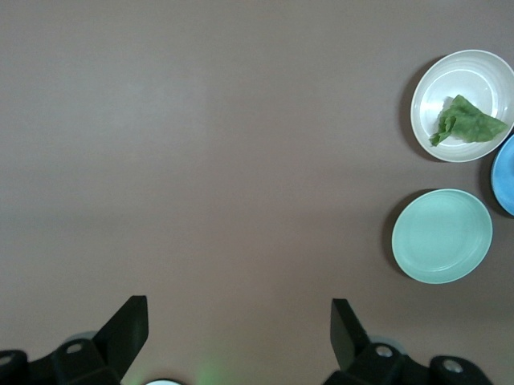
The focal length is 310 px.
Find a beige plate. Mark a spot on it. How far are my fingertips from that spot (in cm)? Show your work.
Where the fingertips would meet: at (239, 313), depth ~ 16.4 cm
Beige plate: at (450, 80), depth ~ 56.8 cm
Forward = object depth - fingertip depth = 56.8 - 16.4 = 40.4 cm
Right of the fingertips ~ 36.1 cm
Down from the fingertips ~ -27.5 cm
Total distance = sqrt(forward**2 + right**2 + down**2) = sqrt(40.4**2 + 36.1**2 + (-27.5)**2) = 60.8 cm
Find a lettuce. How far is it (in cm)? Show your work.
Position in the image: (467, 122)
Edge pixels: (438, 115), (481, 142)
Apparent size = sqrt((481 - 438)**2 + (142 - 115)**2) = 51 px
Actual size ~ 9.5 cm
Depth = focal length * actual size / apparent size = 310 * 9.5 / 51 = 57.7 cm
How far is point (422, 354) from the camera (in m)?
0.690
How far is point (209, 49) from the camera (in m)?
0.563
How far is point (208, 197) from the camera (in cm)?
61.9
